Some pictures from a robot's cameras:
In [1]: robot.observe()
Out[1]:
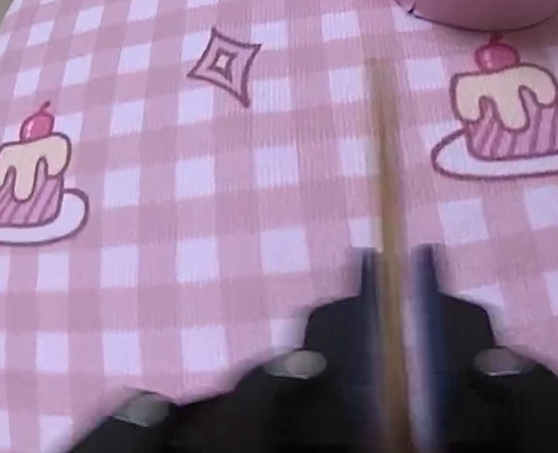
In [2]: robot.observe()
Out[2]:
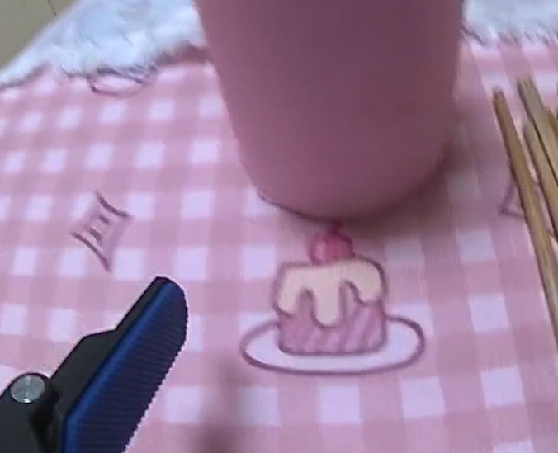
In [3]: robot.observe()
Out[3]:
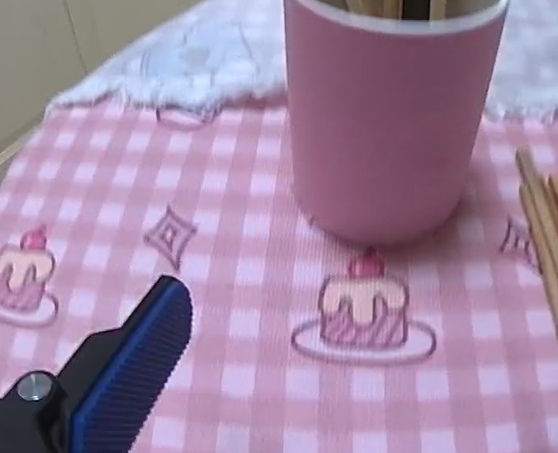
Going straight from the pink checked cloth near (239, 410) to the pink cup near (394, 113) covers 120 millimeters.
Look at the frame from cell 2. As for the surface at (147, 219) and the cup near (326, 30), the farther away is the surface at (147, 219).
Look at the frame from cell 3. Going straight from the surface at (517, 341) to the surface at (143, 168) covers 194 millimeters.
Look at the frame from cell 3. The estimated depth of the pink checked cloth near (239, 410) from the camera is 182 millimeters.
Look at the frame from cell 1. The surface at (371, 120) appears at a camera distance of 144 millimeters.
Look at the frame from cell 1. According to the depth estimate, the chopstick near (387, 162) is 139 millimeters from the camera.
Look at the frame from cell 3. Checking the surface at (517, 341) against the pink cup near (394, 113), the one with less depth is the pink cup near (394, 113).
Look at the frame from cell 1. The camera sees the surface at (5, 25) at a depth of 189 millimeters.
